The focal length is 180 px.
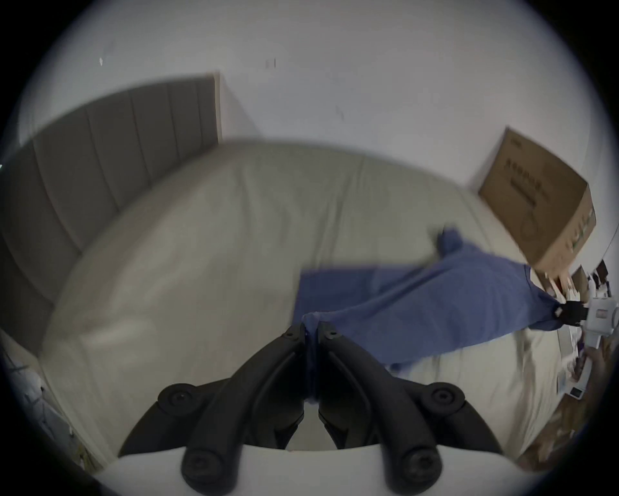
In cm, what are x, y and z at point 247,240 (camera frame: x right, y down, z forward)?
(-10.5, -1.5, 29.6)

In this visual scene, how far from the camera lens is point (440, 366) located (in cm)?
17.2

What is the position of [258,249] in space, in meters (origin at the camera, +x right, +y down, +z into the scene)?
(-0.083, 0.000, 0.285)

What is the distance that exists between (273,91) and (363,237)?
78.2cm

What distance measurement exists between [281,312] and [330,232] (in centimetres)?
17.3

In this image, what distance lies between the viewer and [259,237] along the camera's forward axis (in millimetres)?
304

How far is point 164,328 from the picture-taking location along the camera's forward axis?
0.568 ft

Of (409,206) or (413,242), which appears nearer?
(413,242)

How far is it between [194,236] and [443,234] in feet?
1.71

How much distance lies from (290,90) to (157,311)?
0.90 meters

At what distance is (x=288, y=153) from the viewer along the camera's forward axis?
62.8cm

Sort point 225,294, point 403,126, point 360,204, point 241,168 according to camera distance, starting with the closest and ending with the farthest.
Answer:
point 225,294 < point 360,204 < point 241,168 < point 403,126

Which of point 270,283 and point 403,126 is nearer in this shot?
point 270,283

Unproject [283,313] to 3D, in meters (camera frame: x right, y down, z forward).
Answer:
(-0.033, 0.080, 0.215)

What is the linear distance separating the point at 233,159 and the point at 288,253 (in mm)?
496

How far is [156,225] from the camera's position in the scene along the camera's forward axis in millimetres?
301

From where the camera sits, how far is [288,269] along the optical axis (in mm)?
264

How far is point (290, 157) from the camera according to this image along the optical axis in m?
0.59

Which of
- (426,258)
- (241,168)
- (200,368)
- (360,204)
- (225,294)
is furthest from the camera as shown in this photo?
(241,168)

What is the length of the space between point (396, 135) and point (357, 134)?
18.9cm

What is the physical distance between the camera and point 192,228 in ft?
1.00

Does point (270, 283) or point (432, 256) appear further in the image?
point (432, 256)

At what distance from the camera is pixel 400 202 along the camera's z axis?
1.493ft
